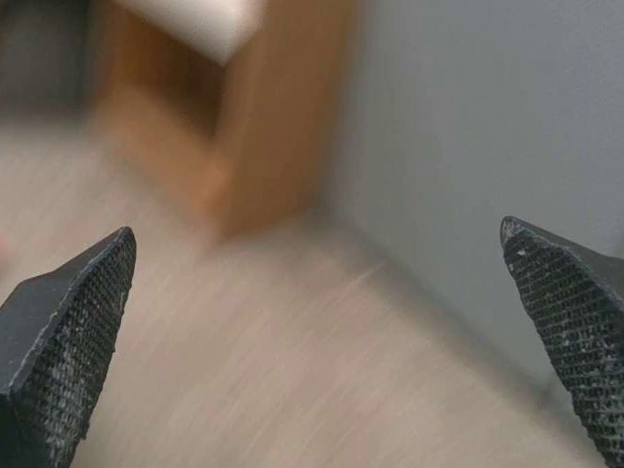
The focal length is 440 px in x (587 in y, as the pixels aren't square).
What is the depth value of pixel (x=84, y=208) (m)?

0.487 meters.

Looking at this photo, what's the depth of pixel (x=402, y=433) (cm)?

46.5 centimeters.

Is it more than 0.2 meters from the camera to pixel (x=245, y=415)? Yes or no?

Yes.

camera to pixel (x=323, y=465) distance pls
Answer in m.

0.398 meters.

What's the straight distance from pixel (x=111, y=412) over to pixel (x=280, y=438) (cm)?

14.5 centimeters.

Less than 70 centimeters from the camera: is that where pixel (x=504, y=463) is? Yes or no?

Yes.

